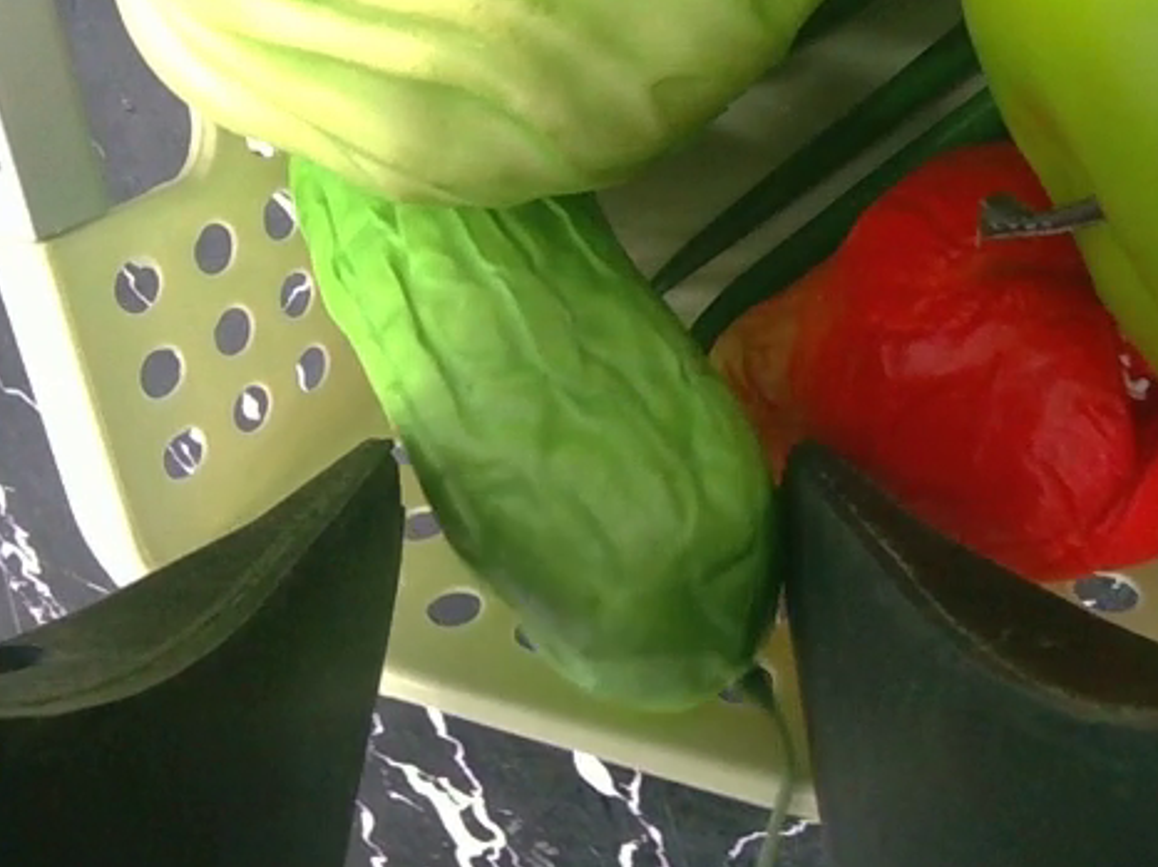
The true width of the green vegetable at 572,428 is 36 millimeters.
Physically, the green vegetable at 572,428 is about 67 millimeters in length.
Of the two, the pale green basket at 120,286 and the green vegetable at 572,428, the one nearest the camera is the green vegetable.
Between the pale green basket at 120,286 and the green vegetable at 572,428, the distance is 79 millimeters.
